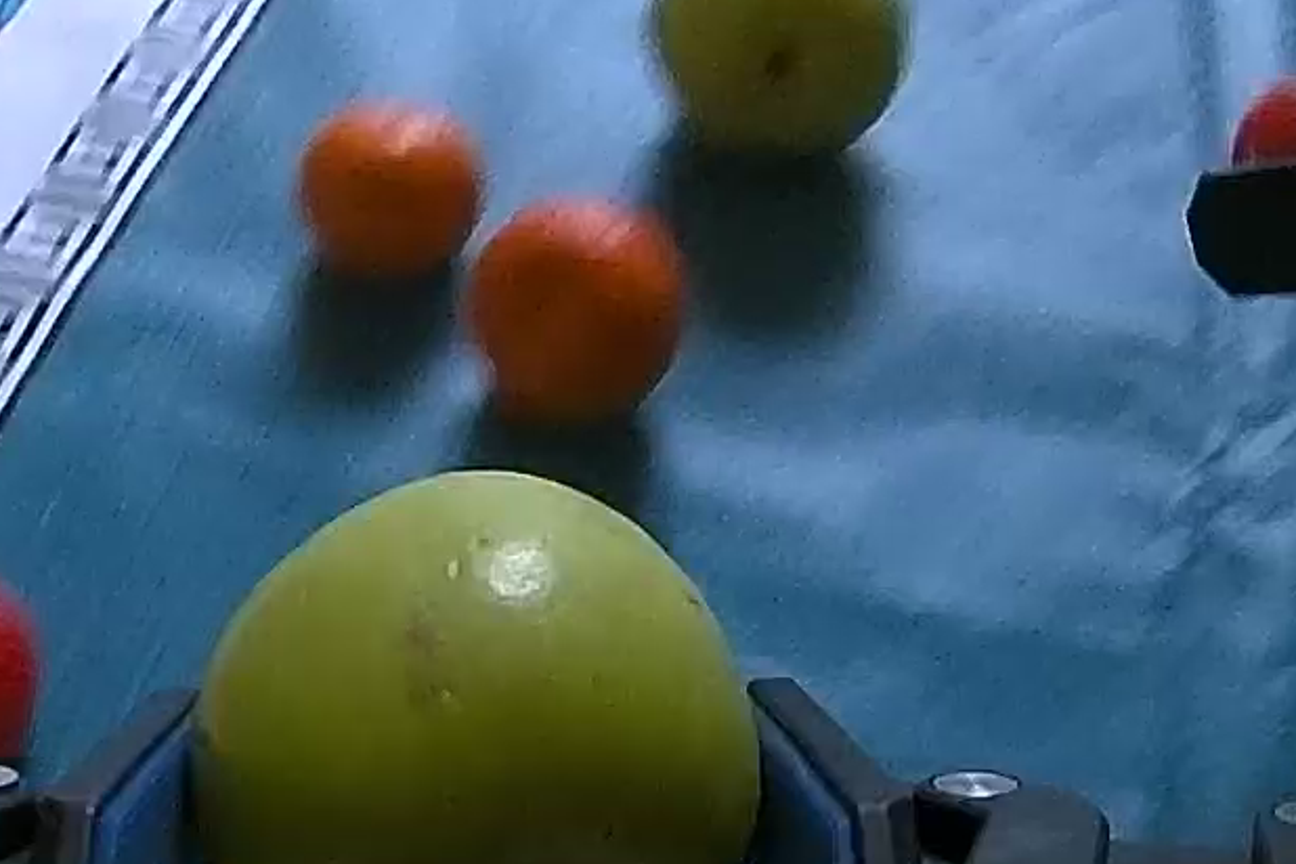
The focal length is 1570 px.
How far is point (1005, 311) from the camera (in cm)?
29.9
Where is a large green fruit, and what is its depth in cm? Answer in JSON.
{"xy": [477, 760], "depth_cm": 11.3}
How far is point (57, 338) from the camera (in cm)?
30.9
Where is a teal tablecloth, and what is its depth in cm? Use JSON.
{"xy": [1032, 424], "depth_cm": 28.0}
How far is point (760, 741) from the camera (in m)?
0.127
